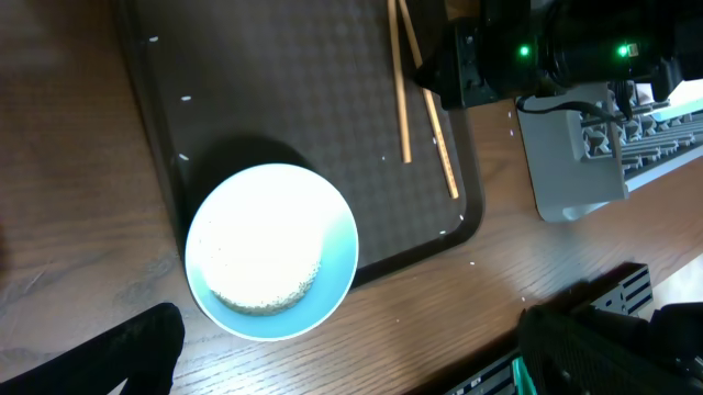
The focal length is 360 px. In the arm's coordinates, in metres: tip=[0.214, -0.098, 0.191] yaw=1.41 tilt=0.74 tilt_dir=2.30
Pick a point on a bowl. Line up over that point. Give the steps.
Bowl: at (272, 255)
Spot straight below the gripper: (225, 264)
Gap right in the image ≈ 0.036 m
Gap up in the image ≈ 0.006 m
Image right, in the arm's axes = (cos(yaw), sin(yaw)) = (cos(1.41), sin(1.41)) = (0.160, 0.987)
Image up, in the arm's axes = (-sin(yaw), cos(yaw)) = (-0.987, 0.160)
Move = gap right × image right + gap up × image up = 0.036 × (0.160, 0.987) + 0.006 × (-0.987, 0.160) = (0.000, 0.036) m
New position = tip + move = (0.214, -0.098) + (0.000, 0.036) = (0.214, -0.062) m
Length of the move = √(0.000² + 0.036²) = 0.036 m
Already lined up (within 0.02 m)? 0.036 ≥ 0.02, so no
